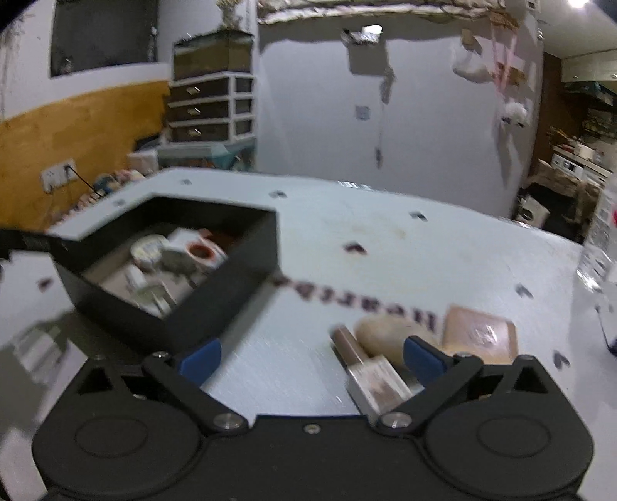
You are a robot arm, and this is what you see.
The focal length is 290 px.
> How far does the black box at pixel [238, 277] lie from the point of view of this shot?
Roughly 24.1 cm from the viewpoint.
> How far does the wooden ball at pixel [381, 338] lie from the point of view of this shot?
Roughly 20.6 cm from the viewpoint.
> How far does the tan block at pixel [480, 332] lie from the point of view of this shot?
Roughly 22.0 cm from the viewpoint.
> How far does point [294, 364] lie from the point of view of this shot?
Roughly 21.6 cm from the viewpoint.
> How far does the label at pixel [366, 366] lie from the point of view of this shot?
Roughly 19.1 cm from the viewpoint.
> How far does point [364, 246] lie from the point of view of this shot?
Roughly 37.3 cm from the viewpoint.
